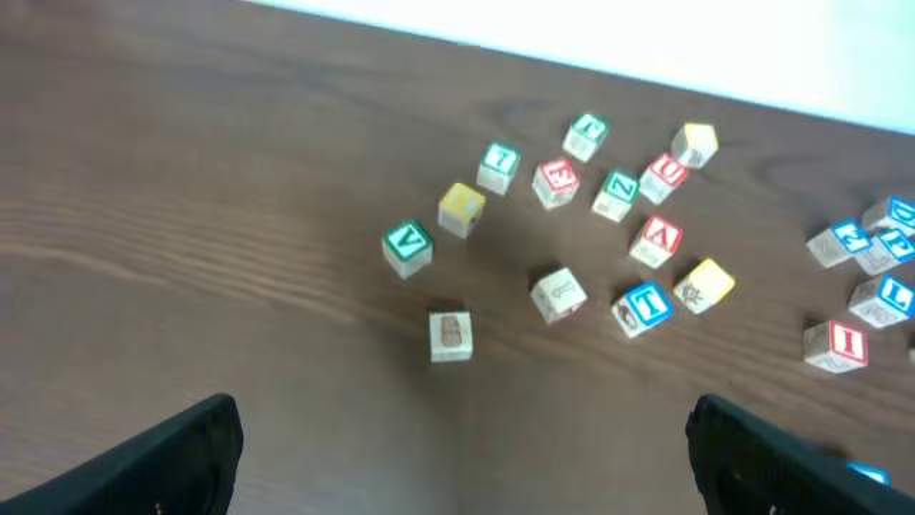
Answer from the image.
fingertip-to-red-lettered cube at [558, 183] lateral offset: Right 87mm
remaining gripper advance to the red-lettered cube at [558, 183]: 331mm
measured fingertip distance to the yellow-faced cube at [462, 202]: 311mm
